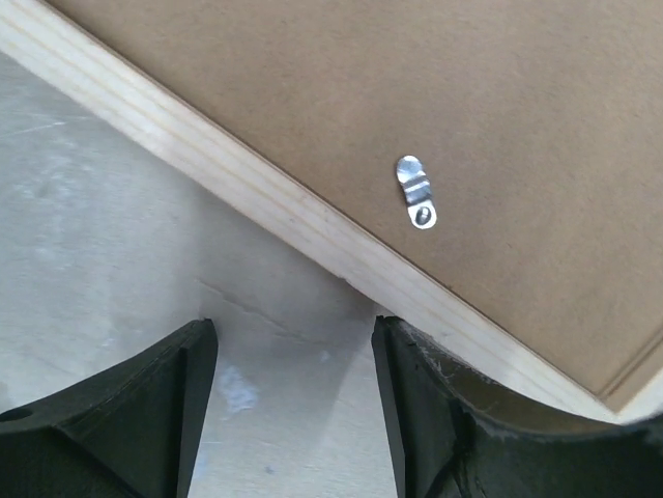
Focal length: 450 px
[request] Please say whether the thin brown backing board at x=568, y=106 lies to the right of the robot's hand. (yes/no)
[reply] yes
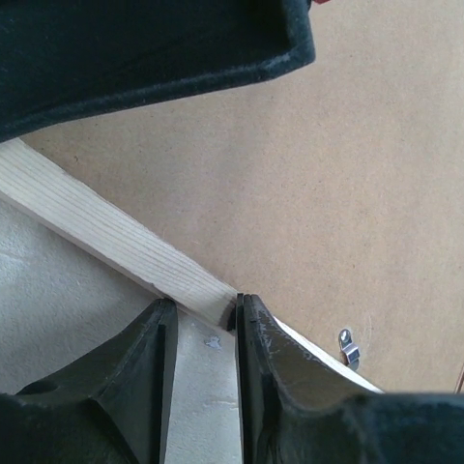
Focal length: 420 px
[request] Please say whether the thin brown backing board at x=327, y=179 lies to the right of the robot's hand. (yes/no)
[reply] yes
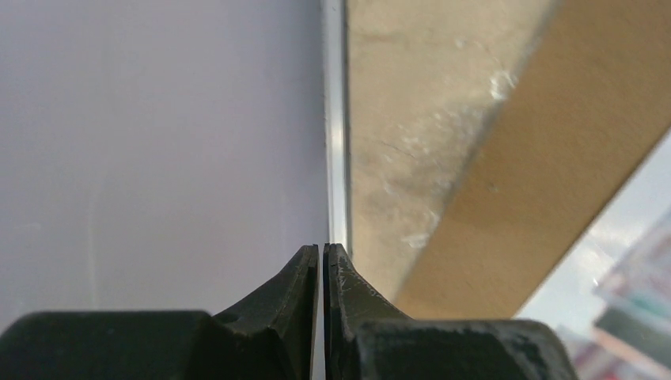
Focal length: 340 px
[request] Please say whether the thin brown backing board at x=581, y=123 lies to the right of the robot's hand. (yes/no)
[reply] yes
